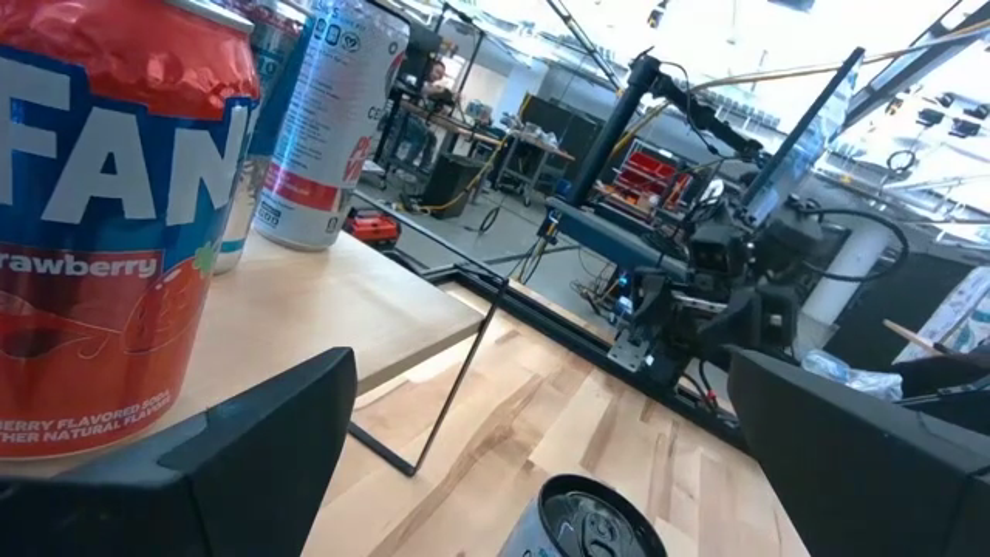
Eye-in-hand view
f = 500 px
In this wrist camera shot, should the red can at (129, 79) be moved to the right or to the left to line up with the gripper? right
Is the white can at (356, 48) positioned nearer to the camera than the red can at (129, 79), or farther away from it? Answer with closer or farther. farther
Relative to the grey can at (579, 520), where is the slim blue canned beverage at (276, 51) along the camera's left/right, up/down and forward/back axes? 134 millimeters to the left, 198 millimeters up and 40 millimeters forward
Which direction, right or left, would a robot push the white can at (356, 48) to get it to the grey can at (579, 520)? right
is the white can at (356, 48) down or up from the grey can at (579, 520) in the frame up
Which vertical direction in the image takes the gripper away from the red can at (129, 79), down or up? down
